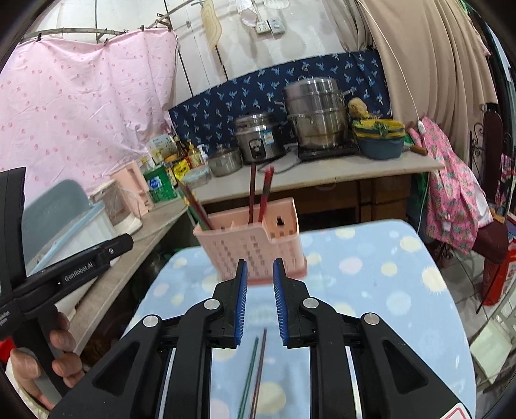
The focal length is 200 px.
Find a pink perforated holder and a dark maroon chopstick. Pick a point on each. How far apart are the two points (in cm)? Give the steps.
Pink perforated holder: pixel (262, 242), depth ≈ 33.7 cm
Dark maroon chopstick: pixel (251, 207), depth ≈ 36.9 cm
Gap across the image ≈ 6.3 cm
Depth gap = 36.9 - 33.7 = 3.2 cm
Total distance = √(gap across the image² + depth gap²) = √(6.3² + 3.2²) = 7.1 cm
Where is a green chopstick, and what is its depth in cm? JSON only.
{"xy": [253, 357], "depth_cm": 25.8}
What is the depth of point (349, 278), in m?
0.336
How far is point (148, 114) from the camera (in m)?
1.000
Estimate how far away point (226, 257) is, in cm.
37.2
